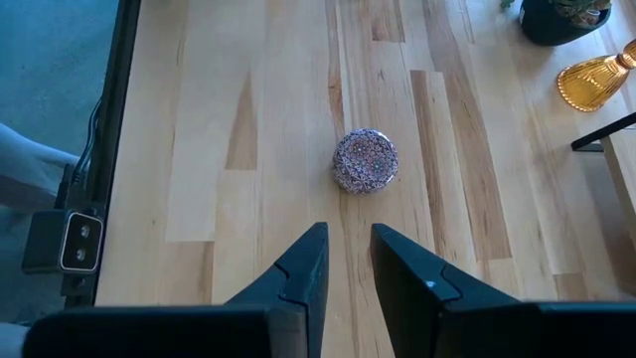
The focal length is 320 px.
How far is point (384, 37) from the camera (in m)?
0.41
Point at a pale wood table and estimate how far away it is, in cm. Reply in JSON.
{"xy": [249, 119], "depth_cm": 34.3}
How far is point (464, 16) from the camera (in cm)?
43.8
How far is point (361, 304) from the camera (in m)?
0.31
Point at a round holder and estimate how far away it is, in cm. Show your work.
Pixel: (365, 160)
Edge pixels: (365, 128), (365, 194)
Apparent size = 194 − 128 = 66 px
Real size ≈ 6.5 cm
Depth = focal length × real size ÷ apparent size = 320 × 6.5 ÷ 66 = 31.5 cm
